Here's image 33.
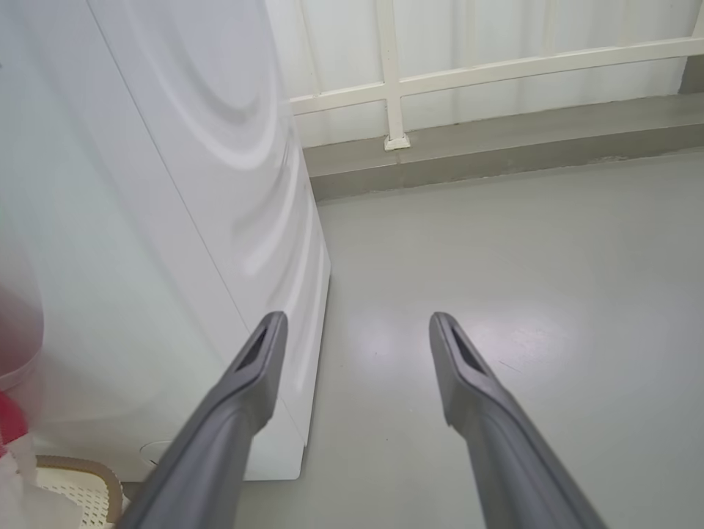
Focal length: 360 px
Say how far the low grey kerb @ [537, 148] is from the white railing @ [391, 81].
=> approx 16.5 inches
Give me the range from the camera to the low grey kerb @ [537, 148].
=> Close to 37.4 inches.
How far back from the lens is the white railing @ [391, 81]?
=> The depth is 39.4 inches.
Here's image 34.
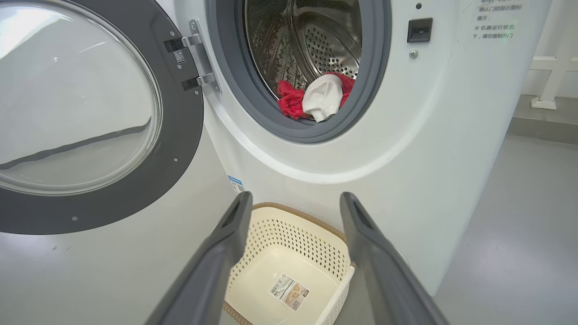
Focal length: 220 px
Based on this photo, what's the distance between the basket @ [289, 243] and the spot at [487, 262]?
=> I'd say 17.6 inches.
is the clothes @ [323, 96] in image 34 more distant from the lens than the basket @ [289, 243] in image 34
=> No
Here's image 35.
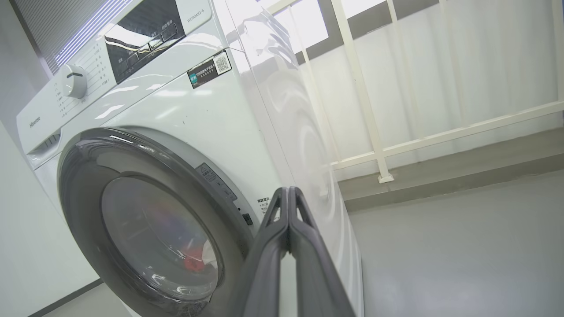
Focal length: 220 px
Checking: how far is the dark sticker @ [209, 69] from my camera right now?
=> 10.3 inches.
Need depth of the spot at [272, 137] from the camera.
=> Close to 11.9 inches.
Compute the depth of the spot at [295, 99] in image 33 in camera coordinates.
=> Close to 41.2 inches.
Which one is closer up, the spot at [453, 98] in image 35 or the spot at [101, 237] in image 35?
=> The closer one is the spot at [101, 237] in image 35.
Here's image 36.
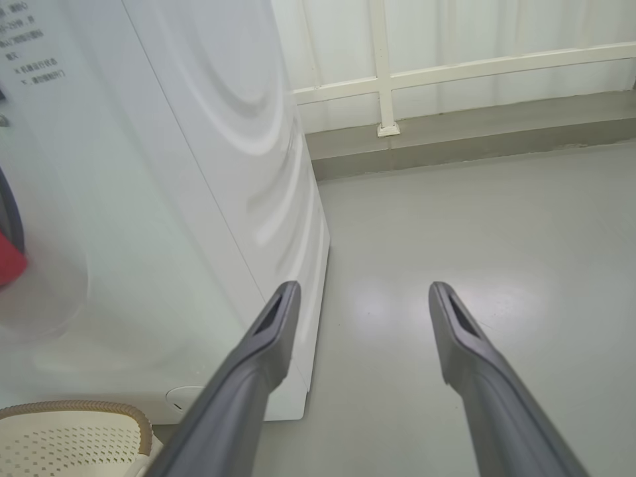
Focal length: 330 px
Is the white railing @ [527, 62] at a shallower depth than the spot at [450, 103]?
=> Yes
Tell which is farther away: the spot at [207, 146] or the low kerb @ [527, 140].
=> It's the low kerb @ [527, 140].
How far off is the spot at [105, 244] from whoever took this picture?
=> I'd estimate 10.4 inches.
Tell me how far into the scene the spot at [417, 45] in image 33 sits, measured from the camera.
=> Approximately 39.5 inches.
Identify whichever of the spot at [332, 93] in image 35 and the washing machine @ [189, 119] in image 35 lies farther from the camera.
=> The spot at [332, 93] in image 35.
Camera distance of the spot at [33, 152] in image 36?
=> Approximately 9.5 inches.
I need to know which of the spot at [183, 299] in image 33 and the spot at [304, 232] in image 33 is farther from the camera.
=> I think the spot at [304, 232] in image 33.
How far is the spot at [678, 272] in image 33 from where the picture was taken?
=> Maybe 23.5 inches.
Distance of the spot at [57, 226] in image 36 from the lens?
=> 11.0 inches or so.
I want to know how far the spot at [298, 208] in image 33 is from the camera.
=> It's 21.5 inches away.
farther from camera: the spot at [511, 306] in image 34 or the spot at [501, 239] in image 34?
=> The spot at [501, 239] in image 34 is the more distant one.
